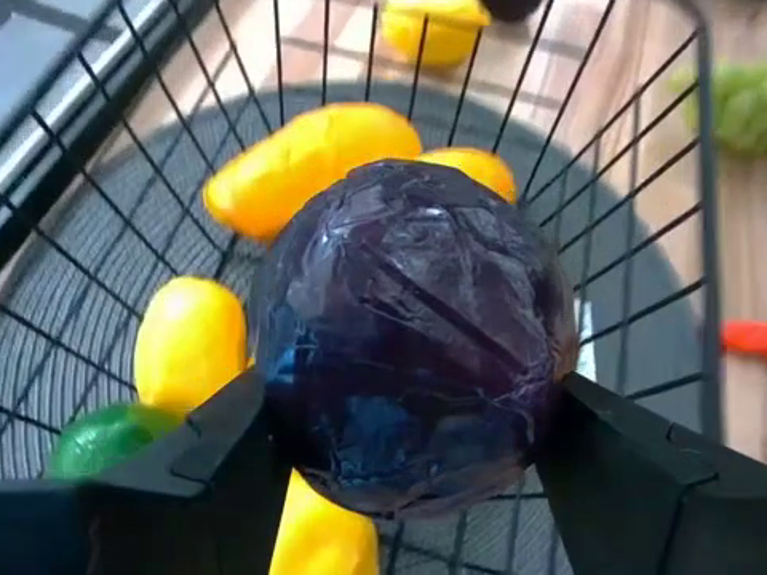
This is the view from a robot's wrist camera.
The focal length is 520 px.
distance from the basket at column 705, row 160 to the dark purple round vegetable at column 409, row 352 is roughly 15.1 cm
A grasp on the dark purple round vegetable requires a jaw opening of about 5.4 cm.
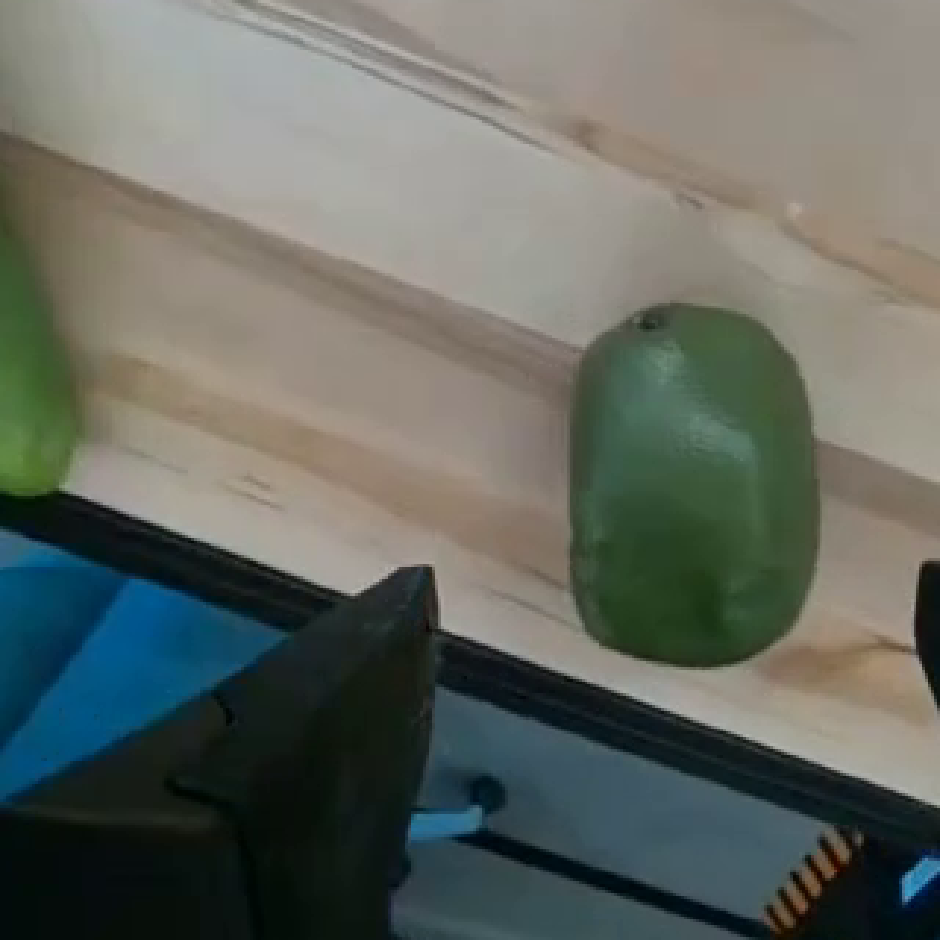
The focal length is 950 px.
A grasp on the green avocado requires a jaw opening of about 4.3 cm.
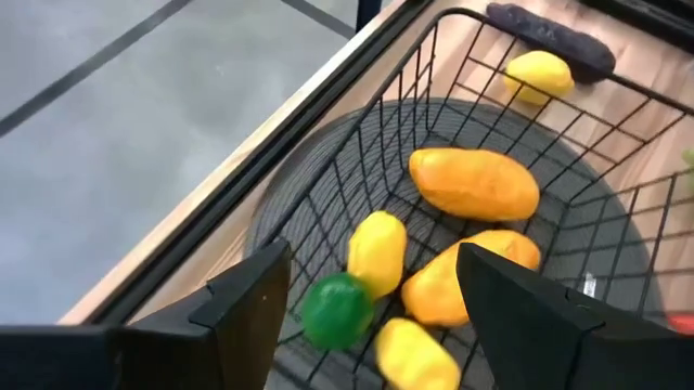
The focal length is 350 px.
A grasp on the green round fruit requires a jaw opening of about 5.2 cm.
